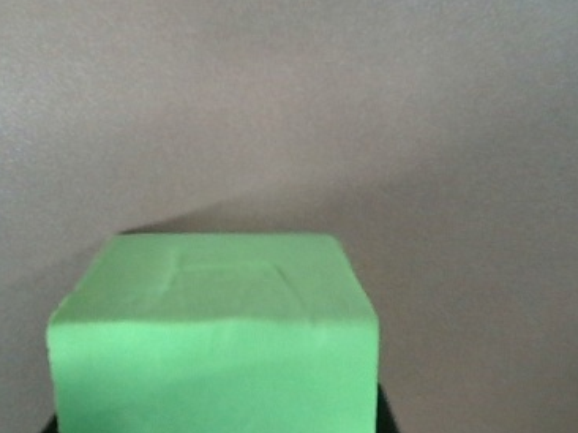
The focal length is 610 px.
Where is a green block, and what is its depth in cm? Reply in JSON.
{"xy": [212, 356], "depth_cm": 11.1}
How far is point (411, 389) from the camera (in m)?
0.183
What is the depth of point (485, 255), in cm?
17.5
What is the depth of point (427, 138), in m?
0.167
